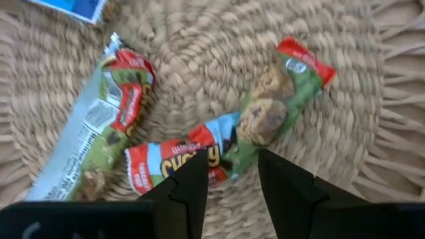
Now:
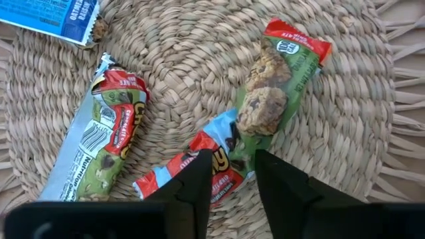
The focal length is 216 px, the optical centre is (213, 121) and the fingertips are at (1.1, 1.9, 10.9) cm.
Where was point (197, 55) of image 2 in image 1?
[202, 41]
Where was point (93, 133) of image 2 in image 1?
[98, 111]
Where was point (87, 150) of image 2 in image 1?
[93, 126]
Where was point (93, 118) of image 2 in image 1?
[99, 97]
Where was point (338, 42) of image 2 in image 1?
[335, 39]
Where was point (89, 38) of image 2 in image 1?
[99, 17]
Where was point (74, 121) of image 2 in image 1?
[79, 98]
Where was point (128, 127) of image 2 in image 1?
[135, 106]
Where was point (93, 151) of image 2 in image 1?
[98, 127]
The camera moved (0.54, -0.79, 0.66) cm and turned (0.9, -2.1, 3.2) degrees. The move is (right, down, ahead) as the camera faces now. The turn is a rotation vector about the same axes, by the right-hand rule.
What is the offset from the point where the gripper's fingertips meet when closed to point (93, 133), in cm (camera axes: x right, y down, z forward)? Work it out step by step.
Match in image 1: (98, 111)
Lens distortion: small
With the camera's turn undone = (98, 111) rotated by (-0.9, 2.1, -3.2) degrees = (108, 121)
Parallax in x = 108 - 93 = 15 px
Pixels from centre = 108 - 213 = -105 px
Depth = (focal length * move right - pixels from centre * move ahead) / parallax = (216 * 0.54 - (-105) * 0.66) / 15 = (116.64 - (-69.3)) / 15 = 185.94 / 15 = 12.4 cm
Right of the camera = (x - centre x) * depth / focal length = (93 - 213) * 12.4 / 216 = -6.9 cm
Down from the camera = (y - centre y) * depth / focal length = (133 - 121) * 12.4 / 216 = 0.7 cm
Offset = (right, down, depth) - fingertips = (-6.9, 0.7, 12.4) - (1.1, 1.9, 10.9) = (-8.0, -1.2, 1.5) cm
Would the fingertips close on that exact spot? no
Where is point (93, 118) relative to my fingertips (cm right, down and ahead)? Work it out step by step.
Match in image 1: (99, 97)
Lens distortion: small
With the camera's turn undone = (99, 97) rotated by (-0.9, 2.1, -3.2) degrees = (108, 107)
Parallax in x = 108 - 93 = 15 px
Pixels from centre = 108 - 213 = -105 px
Depth = (focal length * move right - pixels from centre * move ahead) / parallax = (216 * 0.54 - (-105) * 0.66) / 15 = (116.64 - (-69.3)) / 15 = 185.94 / 15 = 12.4 cm
Right of the camera = (x - centre x) * depth / focal length = (93 - 213) * 12.4 / 216 = -6.9 cm
Down from the camera = (y - centre y) * depth / focal length = (118 - 121) * 12.4 / 216 = -0.2 cm
Offset = (right, down, depth) - fingertips = (-6.9, -0.2, 12.4) - (1.1, 1.9, 10.9) = (-8.0, -2.1, 1.5) cm
Would the fingertips close on that exact spot? no
